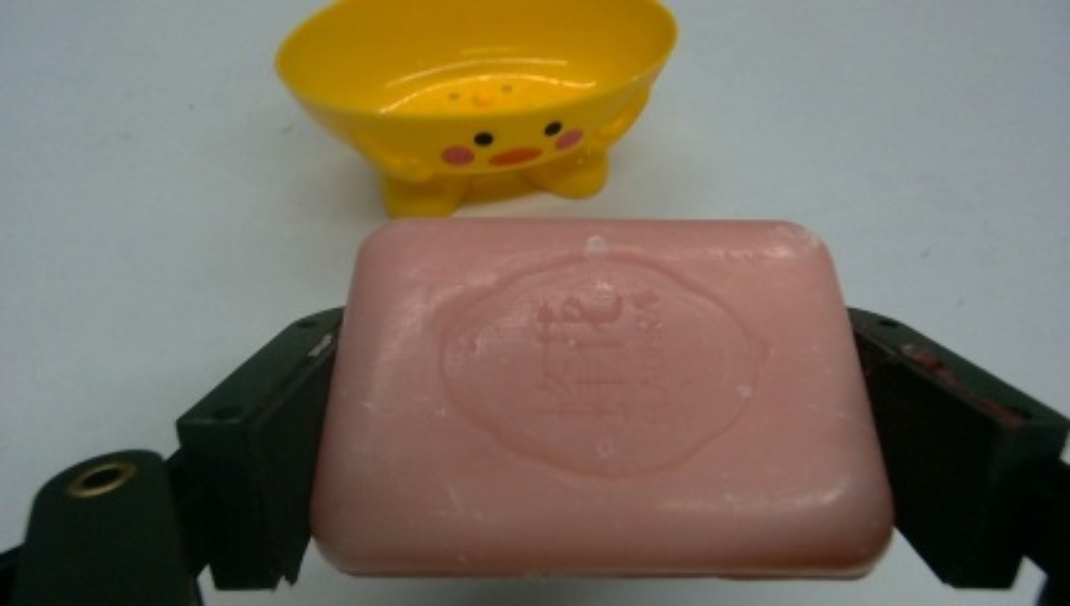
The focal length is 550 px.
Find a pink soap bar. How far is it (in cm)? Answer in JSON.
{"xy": [599, 420], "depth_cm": 7.0}
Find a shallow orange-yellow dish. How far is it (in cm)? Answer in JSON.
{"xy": [470, 89], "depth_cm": 20.6}
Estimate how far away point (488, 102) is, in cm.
20.2
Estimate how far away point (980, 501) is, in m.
0.064
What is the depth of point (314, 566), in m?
0.133
